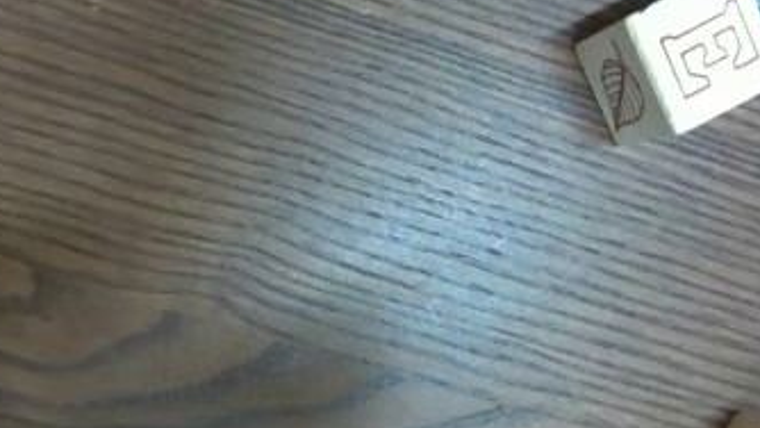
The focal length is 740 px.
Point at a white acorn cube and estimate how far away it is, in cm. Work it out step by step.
Position in the image: (681, 62)
Opposite edges: (654, 5), (711, 119)
Size in the image = sqrt((711 - 654)^2 + (119 - 5)^2) = 127 px
Physical size ≈ 3.0 cm
Depth = focal length * physical size / size in the image = 740 * 3.0 / 127 = 17.5 cm
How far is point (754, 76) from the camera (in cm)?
17.4
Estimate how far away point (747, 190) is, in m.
0.208
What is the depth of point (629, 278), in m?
0.208
